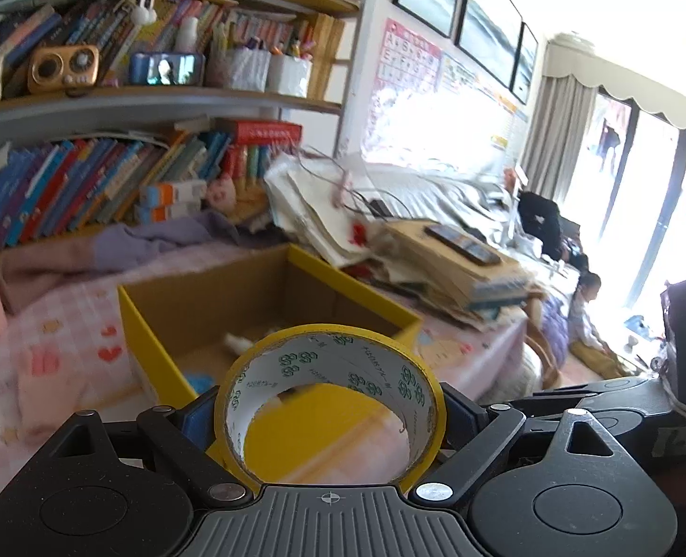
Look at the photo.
Is the spot at <142, 40> further away from the camera than the spot at <47, 402>? Yes or no?
Yes
Is it the case that the spot at <281, 20> is closer to the camera than the pink cloth near <43, 393>? Yes or no?
No
Is the separation between the spot at <405, 386> and the camera under 31 cm? Yes or no?
Yes
